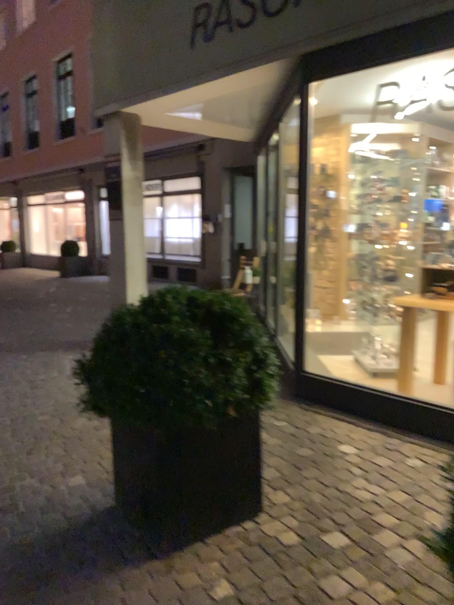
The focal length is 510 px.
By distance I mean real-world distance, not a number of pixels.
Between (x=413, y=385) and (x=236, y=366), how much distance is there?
224 cm

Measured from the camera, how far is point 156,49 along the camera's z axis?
14.5 feet

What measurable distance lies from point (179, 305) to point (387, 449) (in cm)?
158

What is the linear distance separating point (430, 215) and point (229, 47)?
1.98 metres

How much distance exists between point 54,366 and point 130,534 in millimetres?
2980

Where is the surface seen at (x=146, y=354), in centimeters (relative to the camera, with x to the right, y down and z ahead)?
(-29, 22, 188)

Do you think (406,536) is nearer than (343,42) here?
Yes

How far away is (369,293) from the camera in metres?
4.30

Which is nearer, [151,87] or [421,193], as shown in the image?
[421,193]

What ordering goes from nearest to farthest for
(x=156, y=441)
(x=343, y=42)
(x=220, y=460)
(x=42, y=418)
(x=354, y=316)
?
(x=156, y=441), (x=220, y=460), (x=343, y=42), (x=42, y=418), (x=354, y=316)

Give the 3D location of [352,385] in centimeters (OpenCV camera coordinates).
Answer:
(84, 59, 338)

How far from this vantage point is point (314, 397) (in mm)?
3680

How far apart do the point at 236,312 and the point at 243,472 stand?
70cm

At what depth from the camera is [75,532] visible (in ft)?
7.01

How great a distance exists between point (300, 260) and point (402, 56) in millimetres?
1389

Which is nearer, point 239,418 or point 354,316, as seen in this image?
point 239,418

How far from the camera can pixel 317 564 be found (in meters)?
1.90

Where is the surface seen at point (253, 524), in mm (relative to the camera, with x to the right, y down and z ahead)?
(115, 974, 2164)

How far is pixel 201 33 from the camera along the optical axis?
3955mm

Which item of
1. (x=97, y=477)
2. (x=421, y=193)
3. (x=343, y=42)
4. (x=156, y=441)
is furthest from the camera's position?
(x=421, y=193)

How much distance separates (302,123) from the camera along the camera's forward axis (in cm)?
349

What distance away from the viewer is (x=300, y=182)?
3.57 meters

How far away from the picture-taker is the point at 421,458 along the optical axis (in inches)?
107
